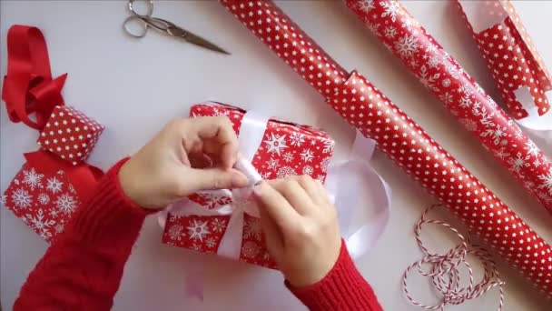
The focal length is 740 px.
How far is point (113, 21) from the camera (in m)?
0.99
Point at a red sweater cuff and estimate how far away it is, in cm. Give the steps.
Pixel: (108, 215)
Edges: (91, 245), (127, 158)
Size in the image = sqrt((127 - 91)^2 + (245 - 158)^2) = 94 px
Physical size ≈ 11.0 cm
Distance = focal length * physical size / size in the image = 740 * 11.0 / 94 = 86.6 cm
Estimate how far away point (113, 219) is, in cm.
85.7
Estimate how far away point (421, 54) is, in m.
0.93
